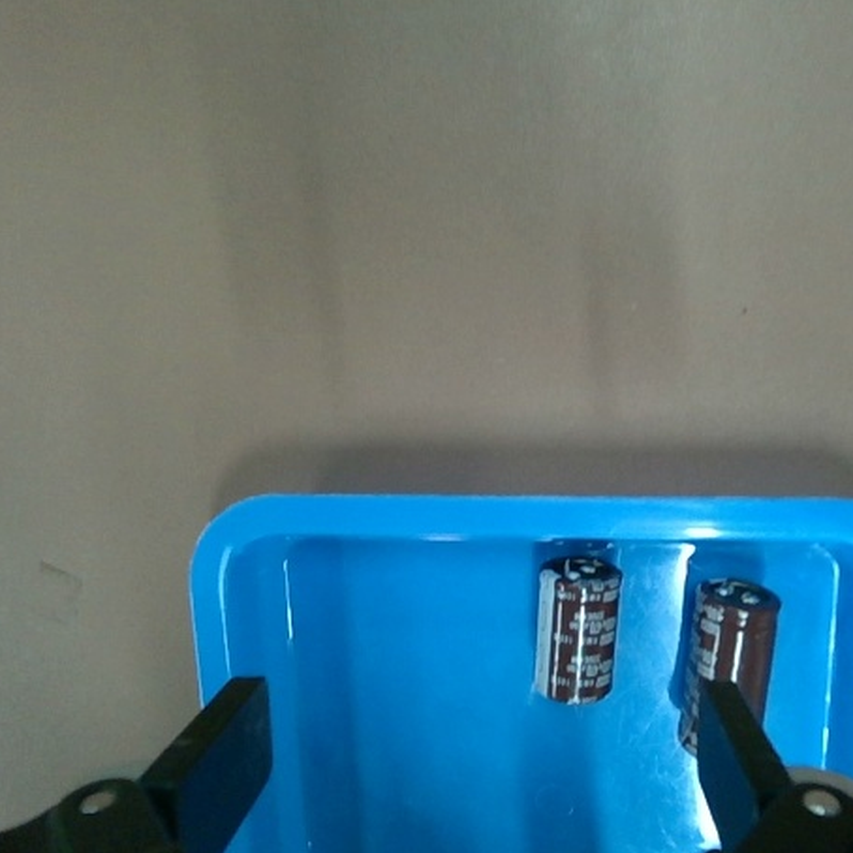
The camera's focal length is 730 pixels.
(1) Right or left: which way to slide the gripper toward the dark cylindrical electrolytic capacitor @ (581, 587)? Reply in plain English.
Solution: From the hand's current position, the dark cylindrical electrolytic capacitor @ (581, 587) is to the right.
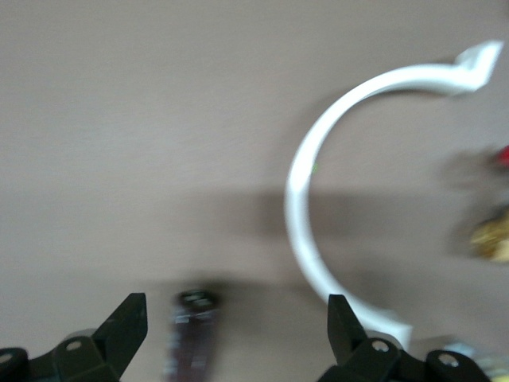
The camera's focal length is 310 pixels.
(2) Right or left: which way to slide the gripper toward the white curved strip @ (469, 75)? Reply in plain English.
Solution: From the hand's current position, the white curved strip @ (469, 75) is to the right.
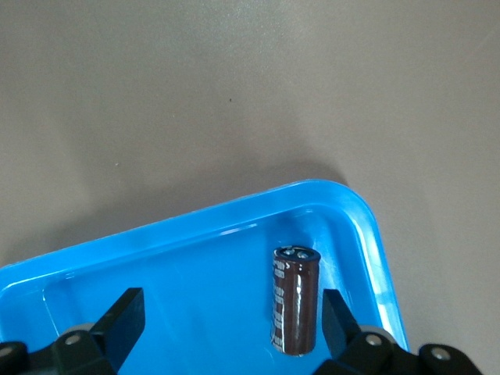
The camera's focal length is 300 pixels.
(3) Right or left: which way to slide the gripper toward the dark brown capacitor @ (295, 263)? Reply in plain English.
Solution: From the hand's current position, the dark brown capacitor @ (295, 263) is to the right.
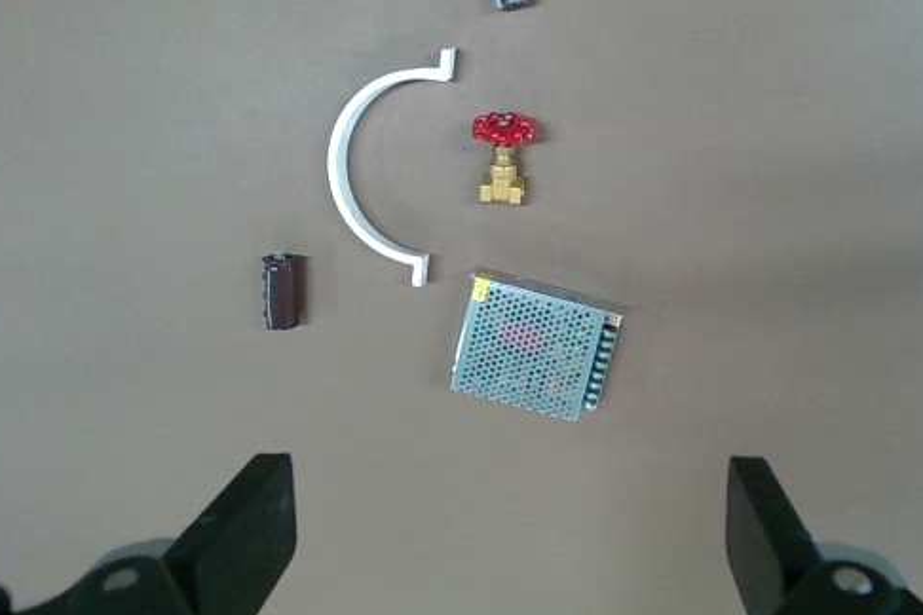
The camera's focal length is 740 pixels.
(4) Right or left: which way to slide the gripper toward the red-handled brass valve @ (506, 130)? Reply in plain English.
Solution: From the hand's current position, the red-handled brass valve @ (506, 130) is to the left.
